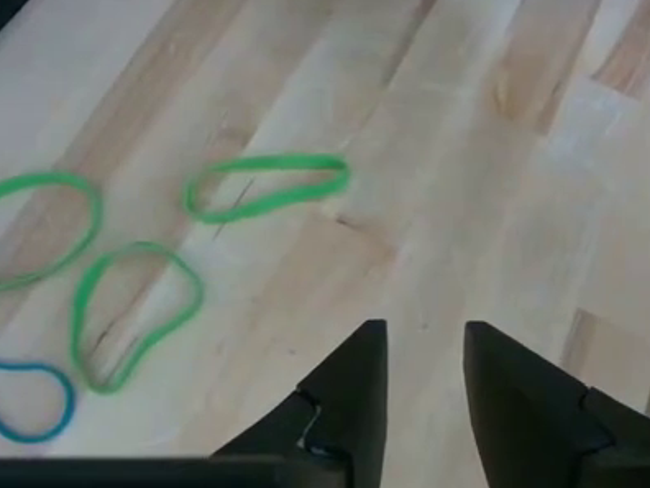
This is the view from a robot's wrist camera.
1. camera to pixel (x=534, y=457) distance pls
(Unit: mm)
67 millimeters
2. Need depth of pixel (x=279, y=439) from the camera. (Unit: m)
0.061 meters
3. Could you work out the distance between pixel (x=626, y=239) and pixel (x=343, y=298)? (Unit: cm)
14.4 centimeters
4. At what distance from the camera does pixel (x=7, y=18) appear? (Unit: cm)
29.0 centimeters
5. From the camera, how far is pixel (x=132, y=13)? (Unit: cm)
29.6 centimeters
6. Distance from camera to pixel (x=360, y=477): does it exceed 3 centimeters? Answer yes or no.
yes
